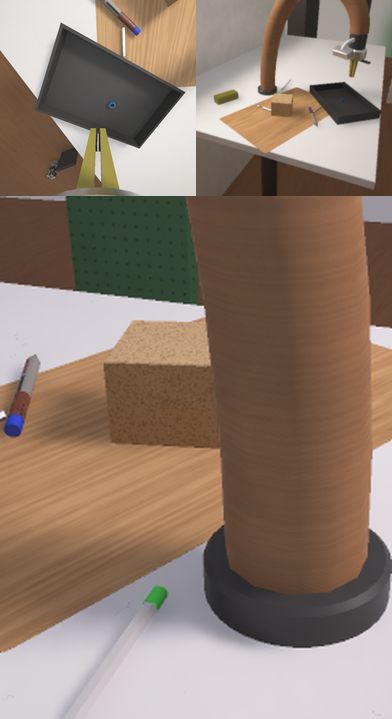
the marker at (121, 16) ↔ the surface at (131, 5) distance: 3.1 centimetres
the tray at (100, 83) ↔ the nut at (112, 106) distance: 6.8 centimetres
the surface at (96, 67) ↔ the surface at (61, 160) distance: 160.2 centimetres
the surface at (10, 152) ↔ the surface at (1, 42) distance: 200.0 centimetres
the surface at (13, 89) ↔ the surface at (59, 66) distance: 132.8 centimetres
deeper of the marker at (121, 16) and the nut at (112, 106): the nut
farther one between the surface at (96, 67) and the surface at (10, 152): the surface at (10, 152)
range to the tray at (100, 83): 23.3 centimetres
